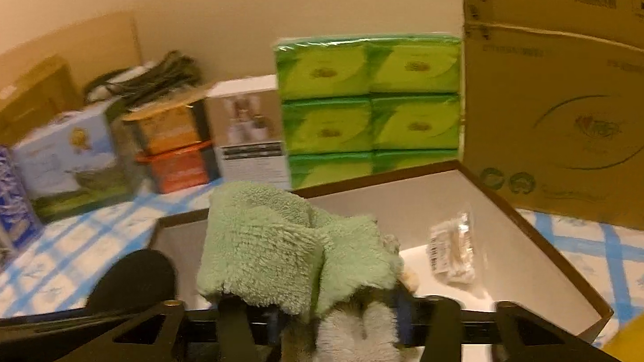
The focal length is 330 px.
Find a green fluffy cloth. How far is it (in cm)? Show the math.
Location: (271, 248)
Edges: (206, 234), (397, 275)
Size in the image = sqrt((397 - 206)^2 + (275 - 234)^2) = 195 px
True size: about 7.4 cm
Depth = focal length * true size / size in the image = 330 * 7.4 / 195 = 12.5 cm
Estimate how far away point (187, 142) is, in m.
0.575
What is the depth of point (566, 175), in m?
0.400
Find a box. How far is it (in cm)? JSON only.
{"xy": [76, 165], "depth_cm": 52.4}
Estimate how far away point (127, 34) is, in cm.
126.7
